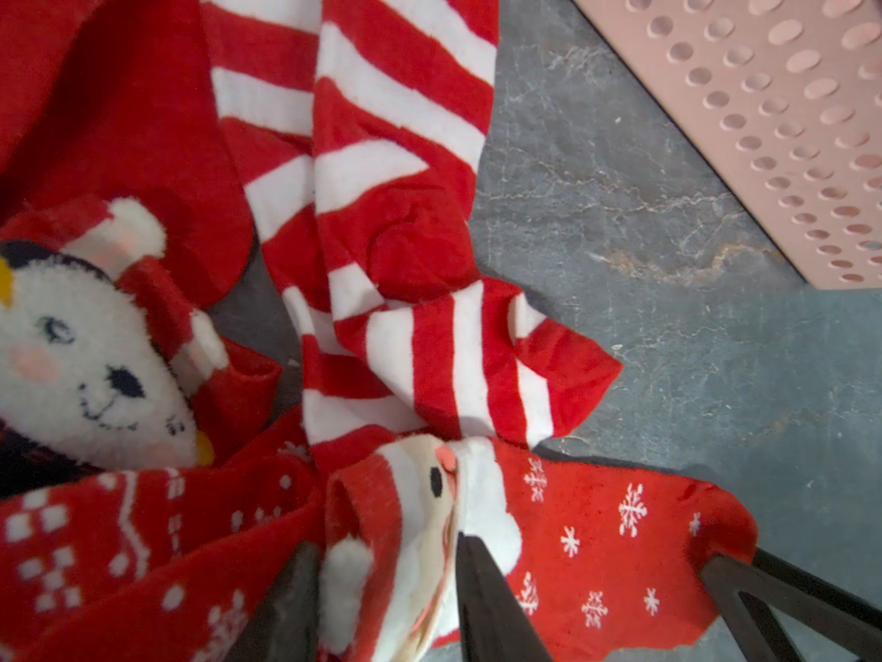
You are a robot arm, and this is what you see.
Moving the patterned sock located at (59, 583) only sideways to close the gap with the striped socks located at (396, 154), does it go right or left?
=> right
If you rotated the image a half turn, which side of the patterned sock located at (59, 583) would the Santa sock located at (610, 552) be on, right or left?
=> left
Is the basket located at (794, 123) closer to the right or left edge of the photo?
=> right
